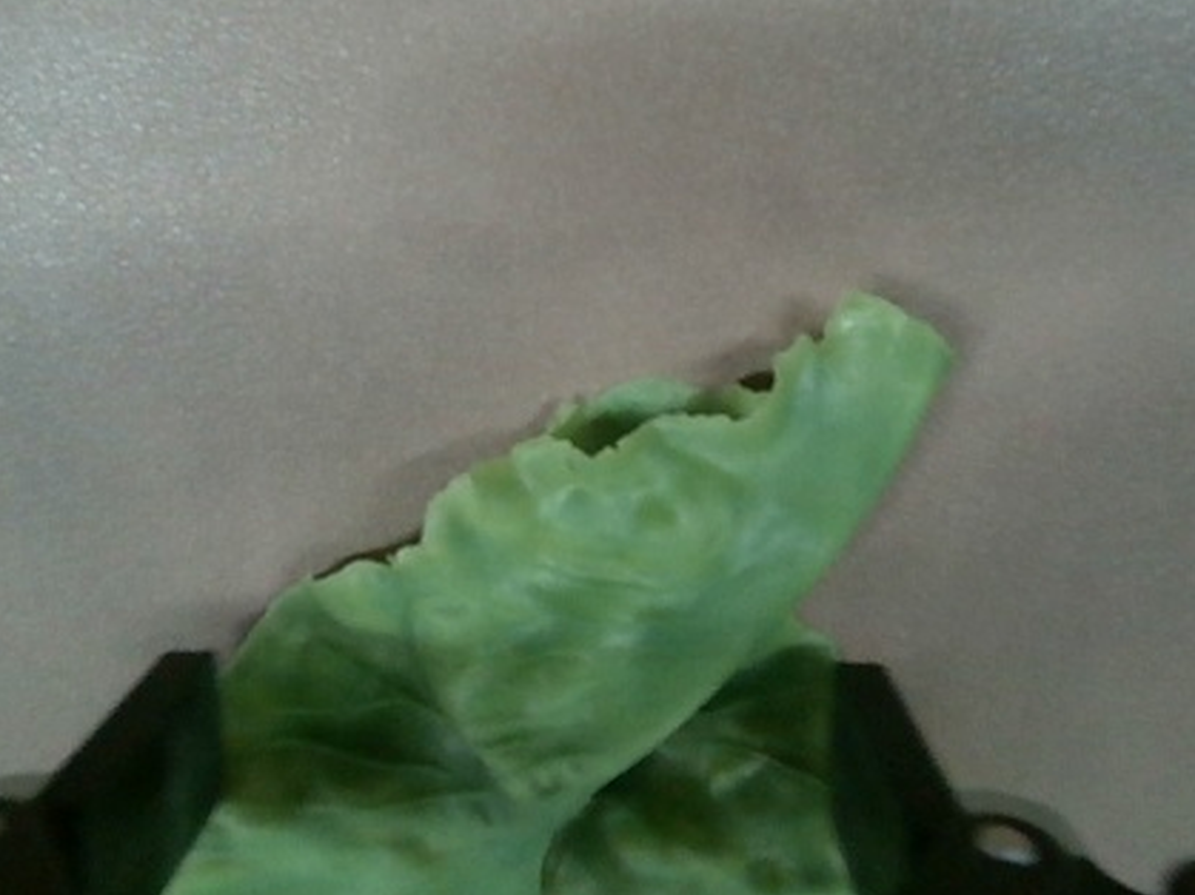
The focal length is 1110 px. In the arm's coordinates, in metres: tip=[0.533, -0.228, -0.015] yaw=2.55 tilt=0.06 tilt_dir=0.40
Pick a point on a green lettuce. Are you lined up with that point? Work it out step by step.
Green lettuce: at (586, 708)
Going straight down, the gripper lands at: (524, 720)
Error right in the image ≈ 0.011 m
Error up in the image ≈ 0.018 m
Image right, in the arm's axes = (cos(yaw), sin(yaw)) = (cos(2.55), sin(2.55)) = (-0.830, 0.558)
Image up, in the arm's axes = (-sin(yaw), cos(yaw)) = (-0.558, -0.830)
Move = error right · image right + error up · image up = 0.011 · (-0.830, 0.558) + 0.018 · (-0.558, -0.830) = (-0.019, -0.009) m
Target = tip + move = (0.533, -0.228) + (-0.019, -0.009) = (0.514, -0.237) m
Distance to move = √((-0.019)² + (-0.009)²) = 0.021 m
Lined up (within 0.02 m)? 0.021 ≥ 0.02, so no
